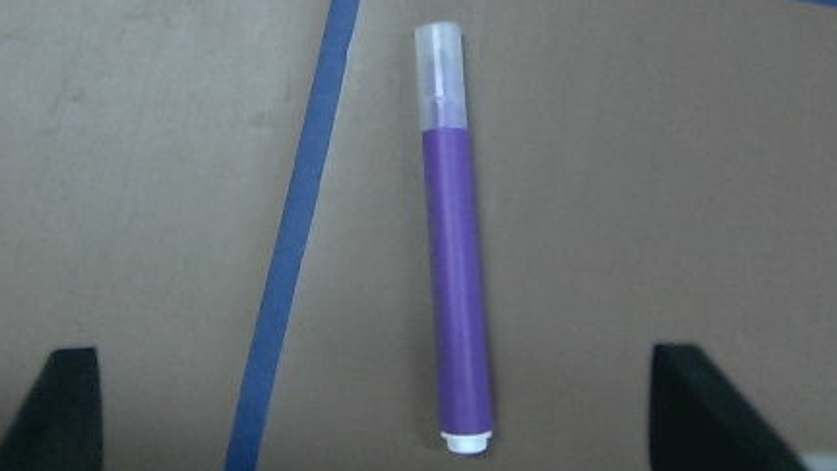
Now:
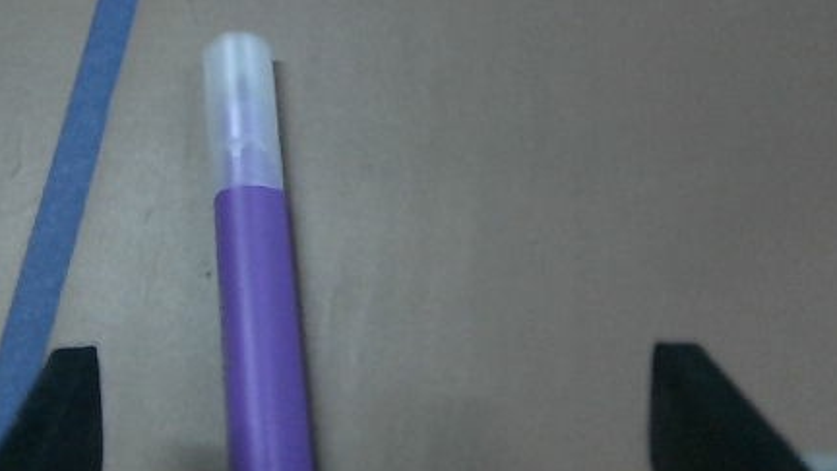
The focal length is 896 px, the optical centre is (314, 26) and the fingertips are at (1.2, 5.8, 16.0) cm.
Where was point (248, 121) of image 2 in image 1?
[447, 83]
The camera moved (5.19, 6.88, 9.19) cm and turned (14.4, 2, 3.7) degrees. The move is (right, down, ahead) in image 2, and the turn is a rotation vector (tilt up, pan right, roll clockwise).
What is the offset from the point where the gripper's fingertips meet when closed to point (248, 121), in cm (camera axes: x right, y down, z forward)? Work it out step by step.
Match in image 1: (447, 83)
Lens distortion: small
Corrected for the turn = (447, 83) rotated by (-14.4, -2, -3.7) degrees = (432, 309)
Disparity in y = 309 − 121 = 188 px
Pixels from centre = 309 − 26 = 283 px
Depth = (focal length × move down − pixels from centre × move ahead) ÷ disparity = (896 × 6.88 − 283 × 9.19) ÷ 188 = (6164.48 − 2600.77) ÷ 188 = 3563.71 ÷ 188 = 19.0 cm
Right of the camera = (x − centre x) × depth ÷ focal length = (248 − 314) × 19.0 ÷ 896 = -1.4 cm
Down from the camera = (y − centre y) × depth ÷ focal length = (121 − 26) × 19.0 ÷ 896 = 2.0 cm
Offset = (right, down, depth) − fingertips = (-1.4, 2.0, 19.0) − (1.2, 5.8, 16.0) = (-2.6, -3.8, 3.0) cm
Between the fingers? no
